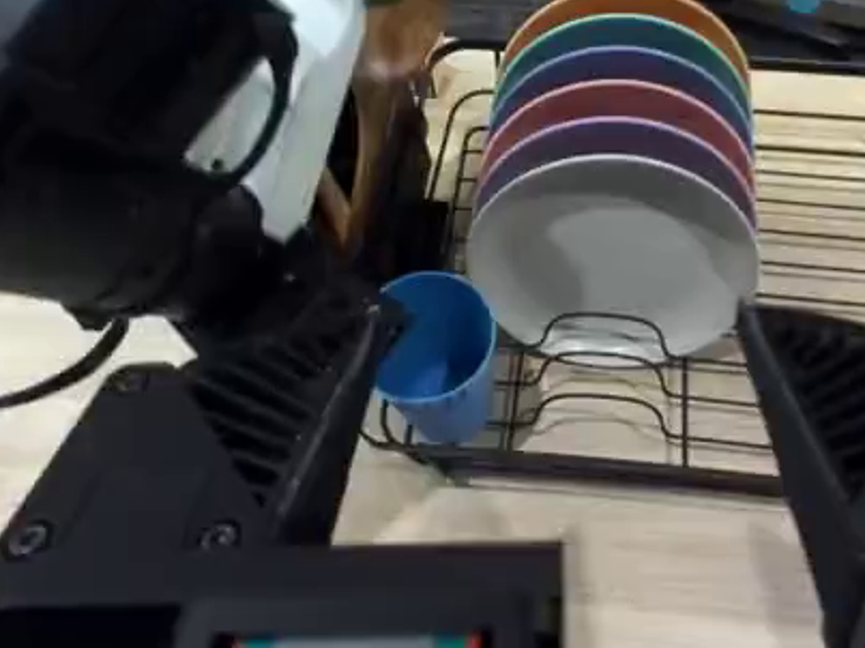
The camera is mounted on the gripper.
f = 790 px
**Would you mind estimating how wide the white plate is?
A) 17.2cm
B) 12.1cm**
A

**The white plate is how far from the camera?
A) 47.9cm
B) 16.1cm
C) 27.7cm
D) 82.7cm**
A

